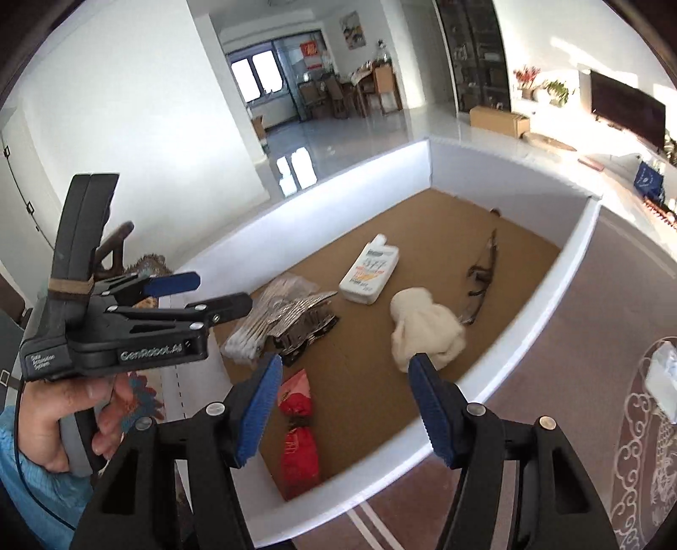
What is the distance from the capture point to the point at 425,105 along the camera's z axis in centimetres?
332.8

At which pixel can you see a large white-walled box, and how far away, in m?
[322, 199], 0.325 m

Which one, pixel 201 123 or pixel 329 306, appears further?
pixel 201 123

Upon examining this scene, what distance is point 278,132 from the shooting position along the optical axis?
4.037 metres

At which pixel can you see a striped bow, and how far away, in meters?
(305, 322), 0.250 meters

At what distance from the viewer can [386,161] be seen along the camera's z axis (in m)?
0.341

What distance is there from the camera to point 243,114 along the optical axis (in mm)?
2394

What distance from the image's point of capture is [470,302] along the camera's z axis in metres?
0.242

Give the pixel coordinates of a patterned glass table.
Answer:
(635, 423)

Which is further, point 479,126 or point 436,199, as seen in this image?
point 479,126

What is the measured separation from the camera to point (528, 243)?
0.270 metres

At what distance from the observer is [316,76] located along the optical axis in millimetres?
3744

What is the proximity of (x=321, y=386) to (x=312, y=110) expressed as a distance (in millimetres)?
5114

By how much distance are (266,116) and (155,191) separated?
12.522 ft

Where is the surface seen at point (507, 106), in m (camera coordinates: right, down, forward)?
(1.781, -2.006, 1.880)

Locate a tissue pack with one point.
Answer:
(664,372)

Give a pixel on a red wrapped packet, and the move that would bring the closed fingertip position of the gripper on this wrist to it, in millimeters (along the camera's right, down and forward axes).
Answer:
(298, 444), offset (-37, 89, 56)

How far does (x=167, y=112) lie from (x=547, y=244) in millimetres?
1915

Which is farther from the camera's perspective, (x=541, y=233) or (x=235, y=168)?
(x=235, y=168)

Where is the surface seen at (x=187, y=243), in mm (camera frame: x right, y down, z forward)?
(-1154, -350, 1662)

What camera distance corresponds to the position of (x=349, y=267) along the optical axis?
320 millimetres

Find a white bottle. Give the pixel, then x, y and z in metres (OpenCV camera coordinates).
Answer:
(370, 271), at (0.029, -0.021, 0.278)

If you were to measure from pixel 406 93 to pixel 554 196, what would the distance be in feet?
13.990
